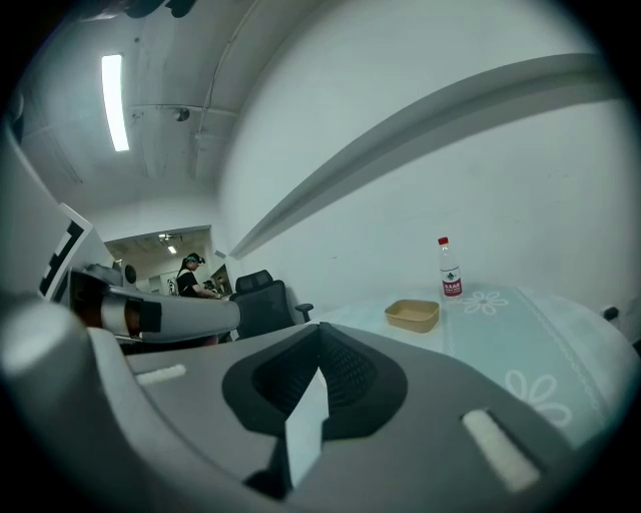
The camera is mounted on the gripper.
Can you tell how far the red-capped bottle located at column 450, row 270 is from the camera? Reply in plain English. About 0.40 metres from the camera.
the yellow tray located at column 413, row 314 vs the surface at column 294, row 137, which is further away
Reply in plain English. The surface at column 294, row 137, by depth.
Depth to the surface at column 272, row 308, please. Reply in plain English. Roughly 1.35 metres.
